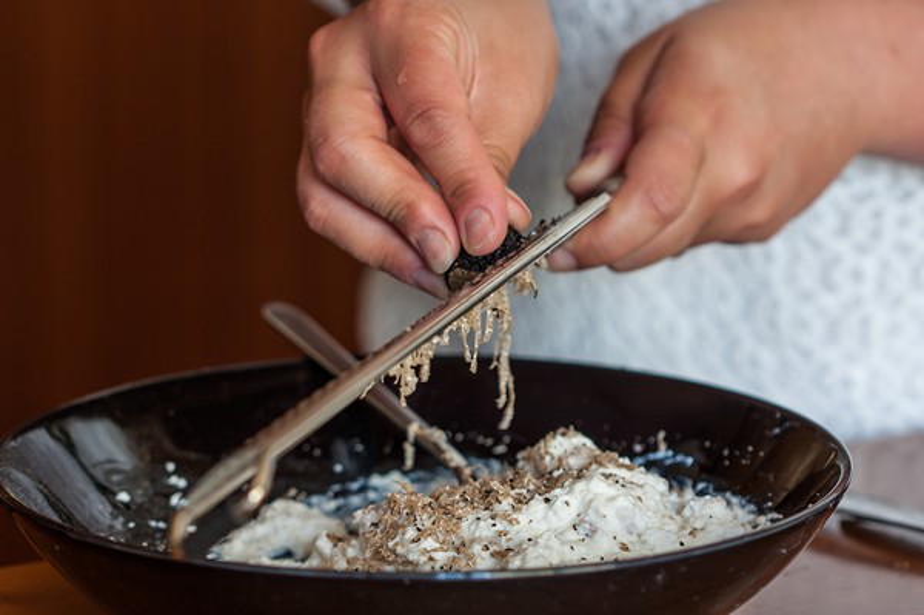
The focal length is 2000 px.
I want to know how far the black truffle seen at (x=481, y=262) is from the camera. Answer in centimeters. 71.7 centimeters
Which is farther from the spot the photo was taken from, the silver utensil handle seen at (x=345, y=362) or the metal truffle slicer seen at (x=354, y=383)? the silver utensil handle
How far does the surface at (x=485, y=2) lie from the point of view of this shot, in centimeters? 82.6 centimeters
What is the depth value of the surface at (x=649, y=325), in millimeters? 1064 millimeters
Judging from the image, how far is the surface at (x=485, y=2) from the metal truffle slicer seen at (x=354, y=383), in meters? 0.255 meters
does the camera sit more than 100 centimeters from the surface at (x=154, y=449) no
